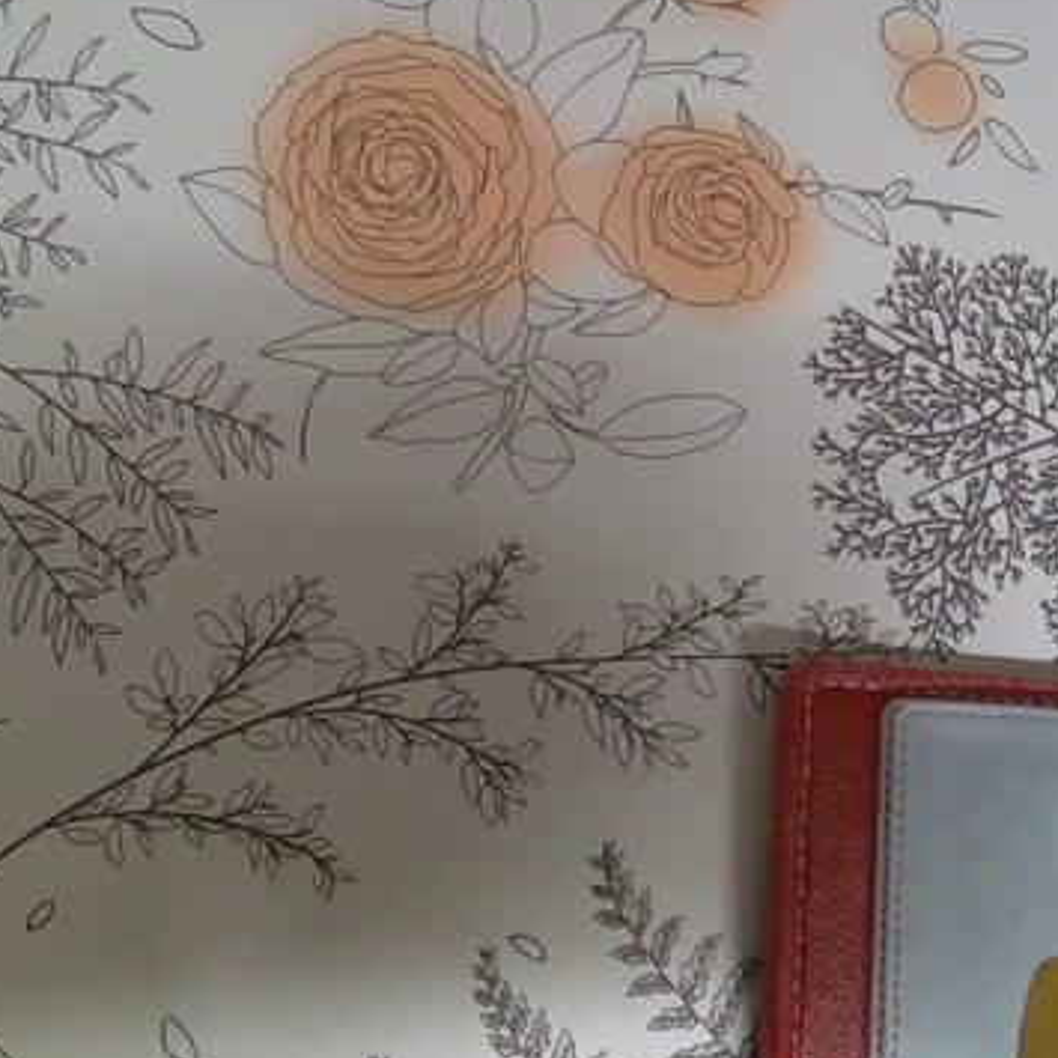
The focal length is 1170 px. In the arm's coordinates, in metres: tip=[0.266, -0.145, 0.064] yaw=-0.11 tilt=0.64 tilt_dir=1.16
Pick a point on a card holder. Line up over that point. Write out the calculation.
Card holder: pixel (830, 993)
Going straight down, the gripper lands at: (447, 920)
Gap right in the picture ≈ 0.047 m
Gap up in the picture ≈ -0.010 m
Picture right, in the arm's axes = (cos(yaw), sin(yaw)) = (cos(-0.11), sin(-0.11)) = (0.994, -0.110)
Picture up, in the arm's axes = (-sin(yaw), cos(yaw)) = (0.110, 0.994)
Move = gap right × picture right + gap up × picture up = 0.047 × (0.994, -0.110) + (-0.010) × (0.110, 0.994) = (0.046, -0.015) m
New position = tip + move = (0.266, -0.145) + (0.046, -0.015) = (0.312, -0.160) m
Length of the move = √(0.046² + (-0.015)²) = 0.048 m
Lined up to begin with (within 0.02 m)? 0.048 ≥ 0.02, so no
